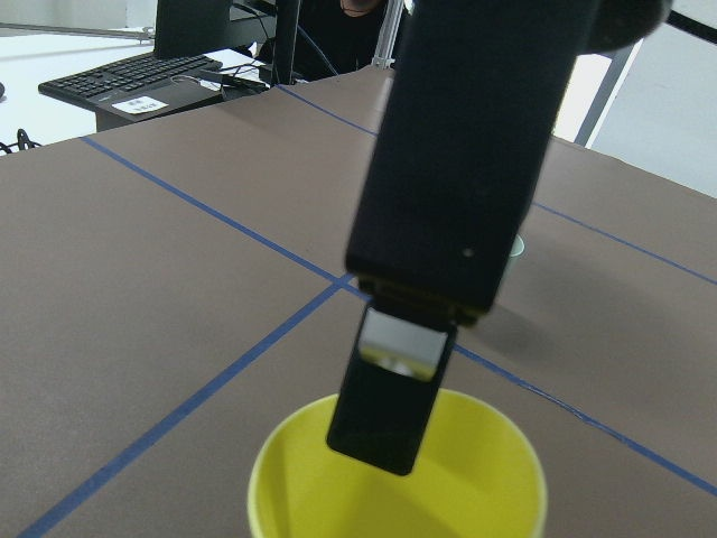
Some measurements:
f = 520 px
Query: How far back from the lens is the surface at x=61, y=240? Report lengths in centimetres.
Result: About 48.9 centimetres.
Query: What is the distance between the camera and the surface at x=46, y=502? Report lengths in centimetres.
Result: Close to 30.1 centimetres.
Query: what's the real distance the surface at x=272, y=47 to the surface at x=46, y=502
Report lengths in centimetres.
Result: Approximately 101.2 centimetres.
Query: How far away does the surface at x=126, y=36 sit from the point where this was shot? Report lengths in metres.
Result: About 1.320 metres.
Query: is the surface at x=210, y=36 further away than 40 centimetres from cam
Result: yes
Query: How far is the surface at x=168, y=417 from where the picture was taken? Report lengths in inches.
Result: Approximately 14.3 inches.
